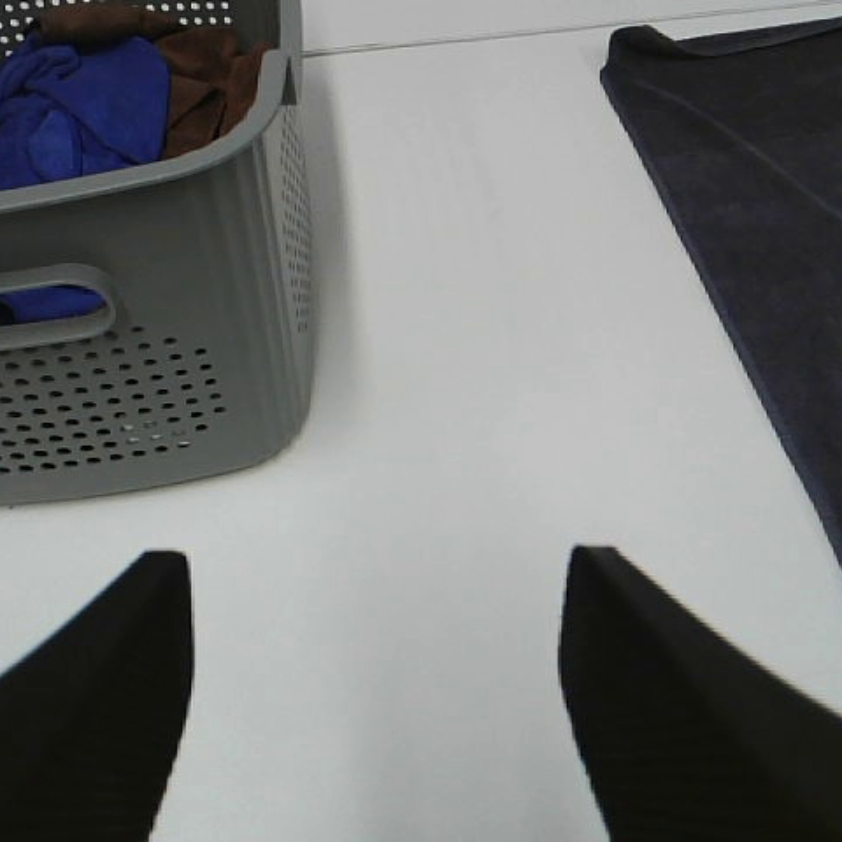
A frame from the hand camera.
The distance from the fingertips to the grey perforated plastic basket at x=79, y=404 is eleven inches.
